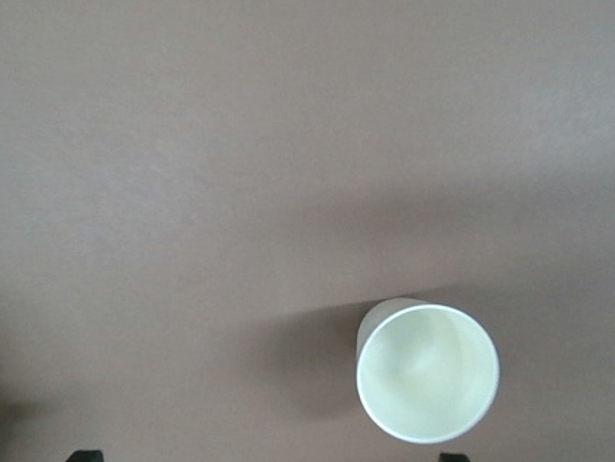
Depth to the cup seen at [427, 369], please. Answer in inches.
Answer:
14.6 inches.
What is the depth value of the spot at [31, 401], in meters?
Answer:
0.370 meters.
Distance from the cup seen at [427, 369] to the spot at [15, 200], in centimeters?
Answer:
29.0 centimeters.
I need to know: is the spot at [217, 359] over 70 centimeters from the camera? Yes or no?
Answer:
No.
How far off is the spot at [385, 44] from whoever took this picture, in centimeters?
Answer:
37.2 centimeters.
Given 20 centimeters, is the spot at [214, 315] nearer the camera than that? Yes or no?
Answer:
No.
